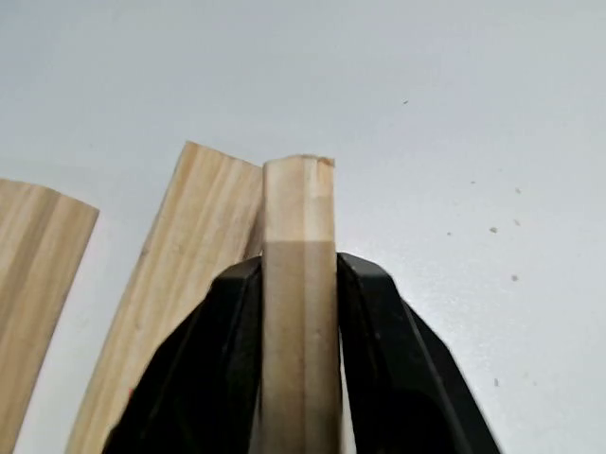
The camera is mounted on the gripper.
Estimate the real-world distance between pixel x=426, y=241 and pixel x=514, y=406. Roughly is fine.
~6 cm
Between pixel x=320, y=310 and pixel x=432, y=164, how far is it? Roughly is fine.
~8 cm
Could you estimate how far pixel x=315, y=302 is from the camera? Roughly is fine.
~8 cm
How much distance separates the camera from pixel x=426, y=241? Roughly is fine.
~11 cm
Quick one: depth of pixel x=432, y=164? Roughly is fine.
~12 cm
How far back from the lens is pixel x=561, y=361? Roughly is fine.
~9 cm
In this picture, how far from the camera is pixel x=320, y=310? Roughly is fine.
~8 cm
